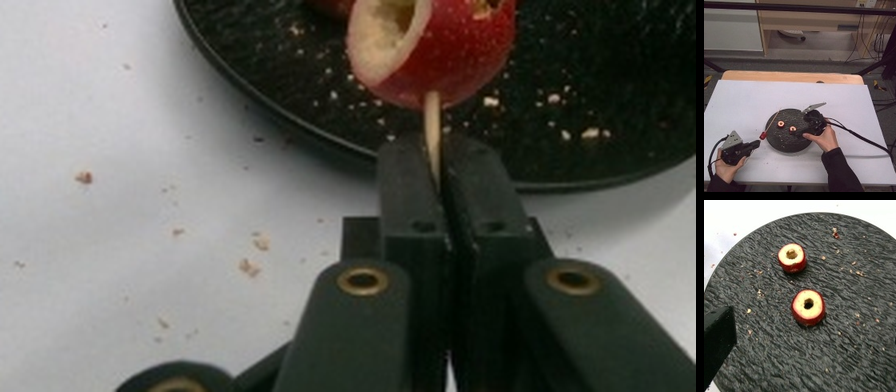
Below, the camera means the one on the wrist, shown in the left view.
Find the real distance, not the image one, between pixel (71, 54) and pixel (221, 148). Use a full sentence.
As the crow flies, pixel (71, 54) to pixel (221, 148) is 6.6 cm.
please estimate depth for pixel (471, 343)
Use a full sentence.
In this image, the depth of pixel (471, 343) is roughly 7.9 cm.
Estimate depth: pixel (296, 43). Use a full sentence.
Pixel (296, 43) has a depth from the camera of 19.8 cm.
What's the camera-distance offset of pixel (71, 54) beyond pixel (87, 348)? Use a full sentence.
Behind pixel (87, 348), at a greater camera distance, sits pixel (71, 54), by 5.9 cm.
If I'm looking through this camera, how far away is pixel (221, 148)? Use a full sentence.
The image puts pixel (221, 148) at a depth of 18.4 cm.
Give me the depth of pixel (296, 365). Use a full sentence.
From the viewpoint of this photo, pixel (296, 365) is 6.0 cm away.
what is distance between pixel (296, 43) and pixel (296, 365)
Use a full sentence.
The Euclidean distance from pixel (296, 43) to pixel (296, 365) measures 15.4 cm.
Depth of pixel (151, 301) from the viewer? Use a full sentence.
Pixel (151, 301) sits 15.2 cm from the camera.
